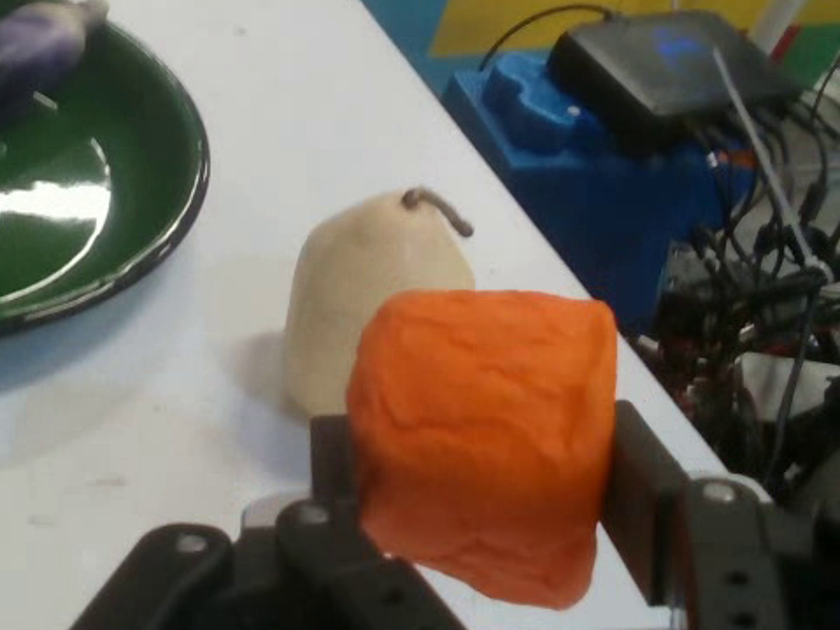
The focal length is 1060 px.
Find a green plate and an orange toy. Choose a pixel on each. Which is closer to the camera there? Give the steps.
Green plate: pixel (51, 214), depth ≈ 42.3 cm
Orange toy: pixel (479, 390), depth ≈ 16.9 cm
Comparison: 16.9 < 42.3
Closer to the camera: orange toy
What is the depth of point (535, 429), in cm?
16.4
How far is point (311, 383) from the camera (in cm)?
36.3
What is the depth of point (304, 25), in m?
0.586
